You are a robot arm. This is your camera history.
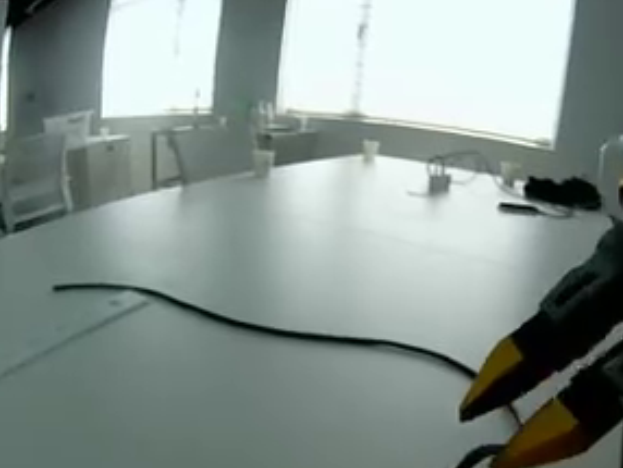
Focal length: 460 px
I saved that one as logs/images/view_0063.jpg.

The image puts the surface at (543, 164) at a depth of 2.25 meters.
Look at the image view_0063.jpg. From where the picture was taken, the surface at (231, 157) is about 1.64 meters away.
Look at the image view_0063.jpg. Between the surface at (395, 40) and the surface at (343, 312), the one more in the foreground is the surface at (343, 312).
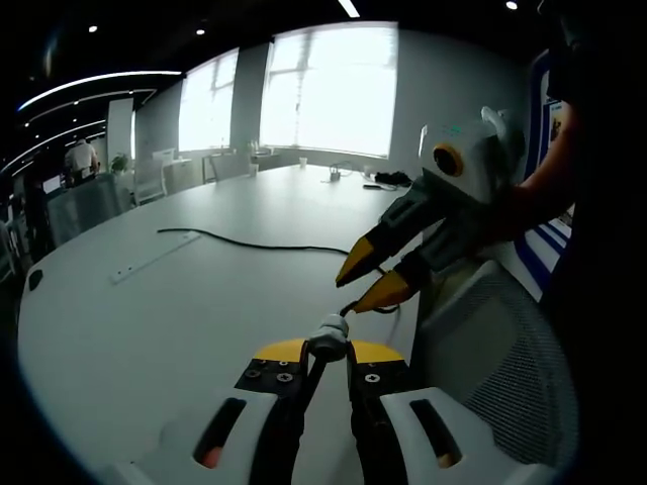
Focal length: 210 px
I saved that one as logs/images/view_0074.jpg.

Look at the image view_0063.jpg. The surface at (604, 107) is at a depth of 1.98 meters.
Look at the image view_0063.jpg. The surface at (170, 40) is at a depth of 3.93 meters.
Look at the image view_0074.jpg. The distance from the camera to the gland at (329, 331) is 0.11 meters.
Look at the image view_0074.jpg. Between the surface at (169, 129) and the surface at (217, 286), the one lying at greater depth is the surface at (169, 129).
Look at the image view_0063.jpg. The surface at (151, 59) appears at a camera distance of 4.12 meters.
